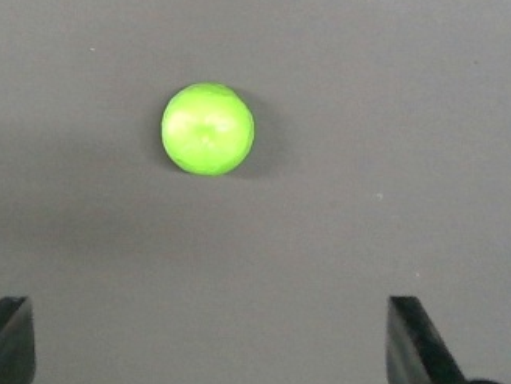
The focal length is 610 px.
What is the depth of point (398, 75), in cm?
53.0
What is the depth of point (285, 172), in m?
0.547
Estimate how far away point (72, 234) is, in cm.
56.3
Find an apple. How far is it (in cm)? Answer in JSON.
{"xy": [207, 128], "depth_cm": 47.1}
